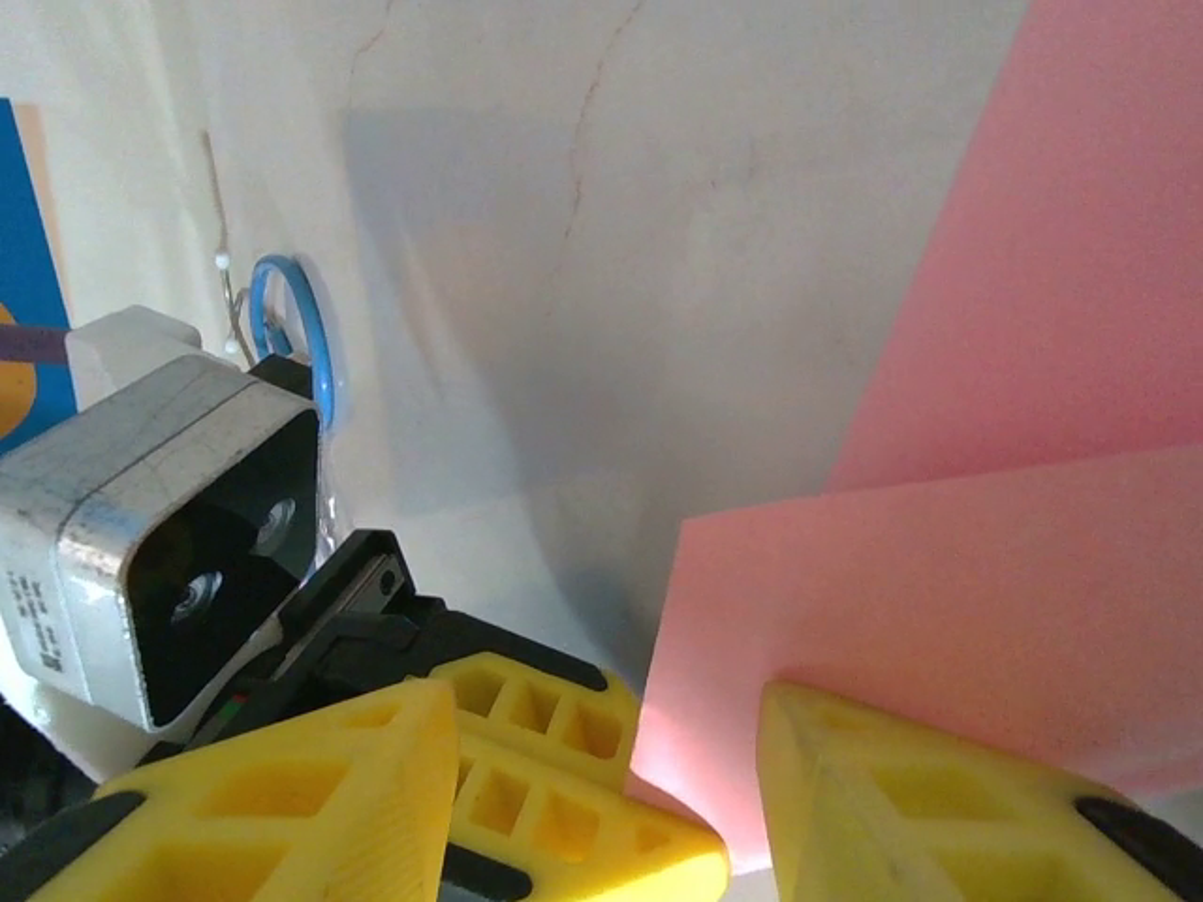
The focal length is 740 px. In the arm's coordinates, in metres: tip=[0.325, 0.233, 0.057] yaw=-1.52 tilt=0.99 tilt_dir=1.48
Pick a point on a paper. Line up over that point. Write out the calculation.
Paper: pixel (959, 545)
Spot straight below the gripper: (847, 610)
Offset right in the picture ≈ 0.018 m
Offset up in the picture ≈ 0.019 m
Picture right, in the arm's axes = (cos(yaw), sin(yaw)) = (cos(-1.52), sin(-1.52)) = (0.051, -0.999)
Picture up, in the arm's axes = (-sin(yaw), cos(yaw)) = (0.999, 0.051)
Move = offset right * picture right + offset up * picture up = 0.018 * (0.051, -0.999) + 0.019 * (0.999, 0.051) = (0.020, -0.017) m
New position = tip + move = (0.325, 0.233) + (0.020, -0.017) = (0.345, 0.216) m
Length of the move = sqrt(0.020^2 + (-0.017)^2) = 0.026 m
Lined up to begin with (within 0.02 m)? 0.026 >= 0.02, so no
